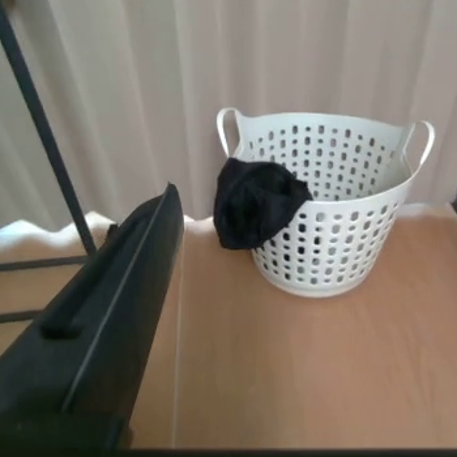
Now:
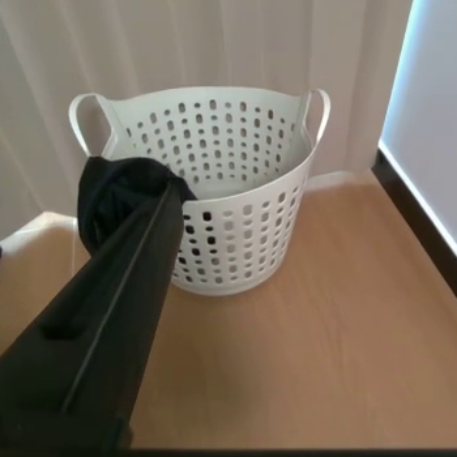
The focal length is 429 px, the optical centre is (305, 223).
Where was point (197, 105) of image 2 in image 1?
[308, 128]
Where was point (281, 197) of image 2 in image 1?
[383, 209]
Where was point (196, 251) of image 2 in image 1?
[301, 249]
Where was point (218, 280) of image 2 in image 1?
[313, 280]
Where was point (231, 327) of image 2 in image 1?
[319, 326]
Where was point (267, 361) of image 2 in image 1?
[350, 359]
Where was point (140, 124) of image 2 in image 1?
[260, 139]
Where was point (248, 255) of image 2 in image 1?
[344, 260]
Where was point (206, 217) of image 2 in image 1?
[319, 218]
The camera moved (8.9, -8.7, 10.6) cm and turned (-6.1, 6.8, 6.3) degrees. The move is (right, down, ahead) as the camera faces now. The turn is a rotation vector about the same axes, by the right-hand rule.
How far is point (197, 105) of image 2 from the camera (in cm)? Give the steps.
In image 1: (308, 128)
Lens distortion: small
Corrected for the turn = (308, 128) rotated by (6.1, -6.8, -6.3) degrees = (243, 81)
Disparity in x = 243 - 197 = 46 px
Pixels from centre = 243 - 305 = -62 px
Depth = (focal length × move right - pixels from centre × move ahead) / disparity = (429 × 8.9 - (-62) × 10.6) / 46 = (3818.1 - (-657.2)) / 46 = 4475.3 / 46 = 97.3 cm
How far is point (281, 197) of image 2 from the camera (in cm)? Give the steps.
In image 1: (383, 209)
Lens distortion: small
Corrected for the turn = (383, 209) rotated by (6.1, -6.8, -6.3) degrees = (327, 158)
Disparity in x = 327 - 281 = 46 px
Pixels from centre = 327 - 305 = 22 px
Depth = (focal length × move right - pixels from centre × move ahead) / disparity = (429 × 8.9 - 22 × 10.6) / 46 = (3818.1 - 233.2) / 46 = 3584.9 / 46 = 77.9 cm
